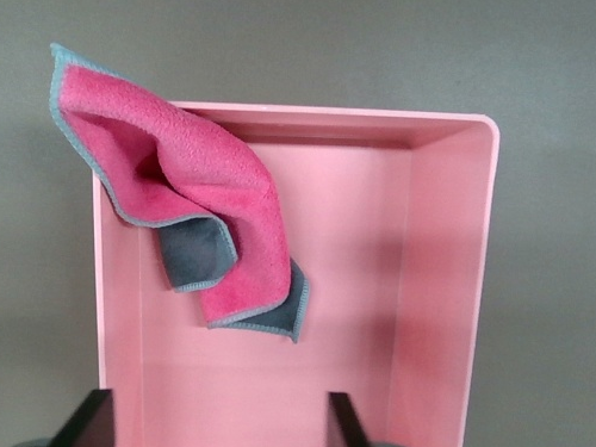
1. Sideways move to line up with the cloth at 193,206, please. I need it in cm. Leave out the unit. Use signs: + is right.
-3.0
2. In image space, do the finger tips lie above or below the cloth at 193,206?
below
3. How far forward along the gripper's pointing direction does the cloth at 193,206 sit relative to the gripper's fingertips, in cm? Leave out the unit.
16.9
